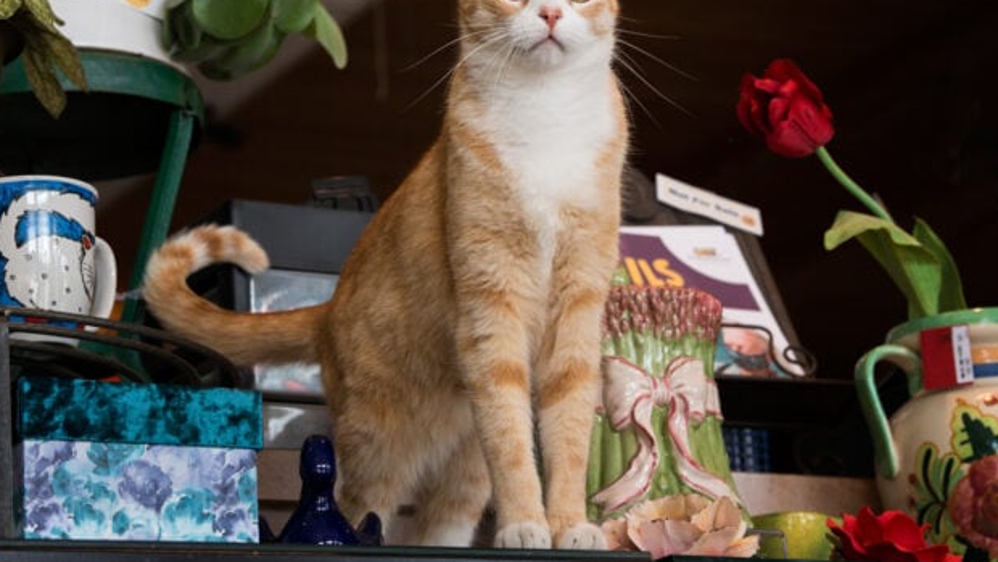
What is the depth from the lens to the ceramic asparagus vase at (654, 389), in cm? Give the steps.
Edge pixels: (629, 283), (650, 500)
True size across the view ≈ 15.3 cm
Size in pixels = sqrt((650 - 629)^2 + (500 - 283)^2) = 218 px
Focal length ≈ 1750 px
Distance = focal length * true size / size in pixels = 1750 * 15.3 / 218 = 122.8 cm
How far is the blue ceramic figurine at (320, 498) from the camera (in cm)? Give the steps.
Edge pixels: (327, 436), (327, 546)
True size across the view ≈ 6.4 cm
Size in pixels = 546 - 436 = 110 px
Distance = focal length * true size / size in pixels = 1750 * 6.4 / 110 = 101.8 cm
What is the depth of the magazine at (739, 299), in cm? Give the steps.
Edge pixels: (640, 226), (803, 378)
True size across the view ≈ 19.8 cm
Size in pixels = sqrt((803 - 640)^2 + (378 - 226)^2) = 223 px
Distance = focal length * true size / size in pixels = 1750 * 19.8 / 223 = 155.4 cm
